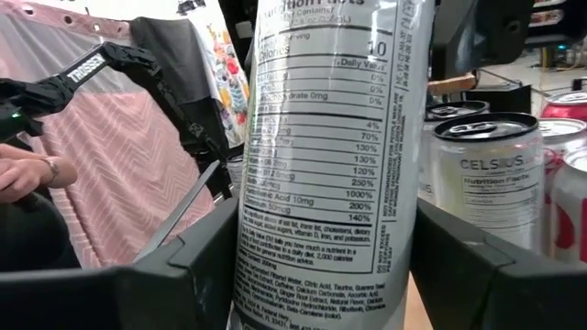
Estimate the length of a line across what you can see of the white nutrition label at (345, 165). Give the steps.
Real span: about 4.5 cm
Opposite edges: (244, 156), (417, 172)
Span in the image = sqrt((417 - 244)^2 + (172 - 156)^2) = 174 px
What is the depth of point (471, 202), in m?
0.17
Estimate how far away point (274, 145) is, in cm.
7.2
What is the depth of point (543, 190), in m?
0.17
